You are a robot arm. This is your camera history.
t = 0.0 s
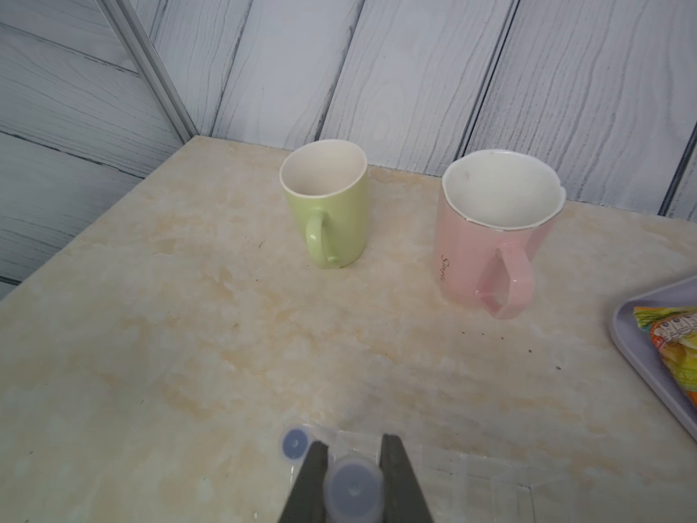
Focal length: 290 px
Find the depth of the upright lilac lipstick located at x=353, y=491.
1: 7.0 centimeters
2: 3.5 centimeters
1
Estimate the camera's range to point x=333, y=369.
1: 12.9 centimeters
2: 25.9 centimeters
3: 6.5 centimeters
2
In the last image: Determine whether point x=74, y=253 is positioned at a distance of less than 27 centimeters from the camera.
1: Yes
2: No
2
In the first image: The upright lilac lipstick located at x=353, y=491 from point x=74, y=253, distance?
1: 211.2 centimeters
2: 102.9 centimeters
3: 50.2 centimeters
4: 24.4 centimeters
3
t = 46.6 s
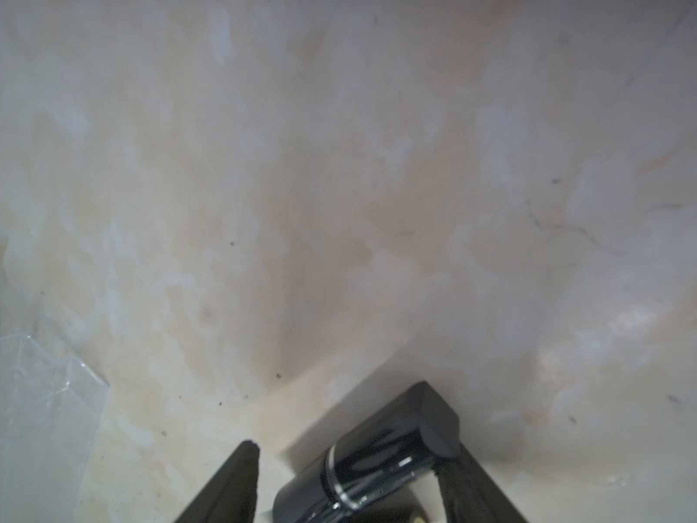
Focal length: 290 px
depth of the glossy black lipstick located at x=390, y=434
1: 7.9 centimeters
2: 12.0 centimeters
1
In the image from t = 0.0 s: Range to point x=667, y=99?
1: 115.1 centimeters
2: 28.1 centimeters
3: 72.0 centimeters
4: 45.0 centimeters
2
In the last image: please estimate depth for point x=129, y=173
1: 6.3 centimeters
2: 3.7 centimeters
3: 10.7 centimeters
3
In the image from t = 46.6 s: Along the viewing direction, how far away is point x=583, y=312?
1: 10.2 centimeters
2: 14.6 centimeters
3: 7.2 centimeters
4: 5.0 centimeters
3
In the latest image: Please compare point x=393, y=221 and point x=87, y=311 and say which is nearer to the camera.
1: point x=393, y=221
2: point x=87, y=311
1
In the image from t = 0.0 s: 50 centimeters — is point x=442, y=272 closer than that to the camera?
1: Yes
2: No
1
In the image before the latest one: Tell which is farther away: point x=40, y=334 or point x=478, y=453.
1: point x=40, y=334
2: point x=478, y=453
1
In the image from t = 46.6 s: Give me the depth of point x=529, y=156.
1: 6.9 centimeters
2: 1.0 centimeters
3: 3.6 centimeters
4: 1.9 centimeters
1
